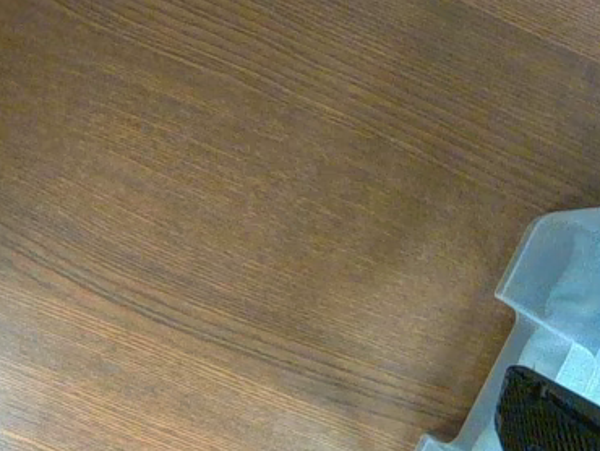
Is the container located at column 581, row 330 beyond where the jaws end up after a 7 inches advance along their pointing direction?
no
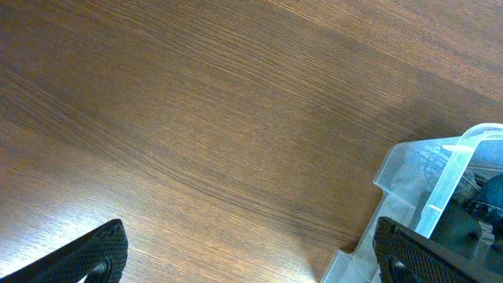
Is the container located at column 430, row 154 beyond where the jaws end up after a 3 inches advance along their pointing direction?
yes
